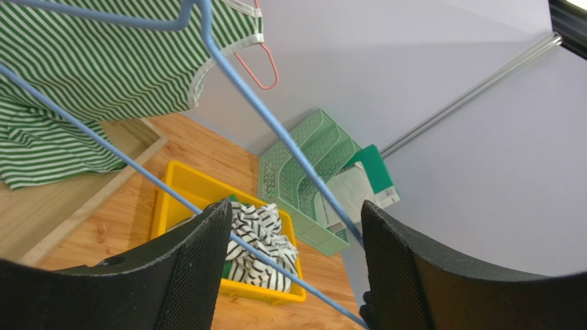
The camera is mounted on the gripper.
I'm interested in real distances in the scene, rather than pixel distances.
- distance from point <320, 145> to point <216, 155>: 31.9cm
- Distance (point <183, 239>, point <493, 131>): 108.2cm
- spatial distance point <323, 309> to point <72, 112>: 73.3cm
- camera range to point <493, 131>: 93.9cm
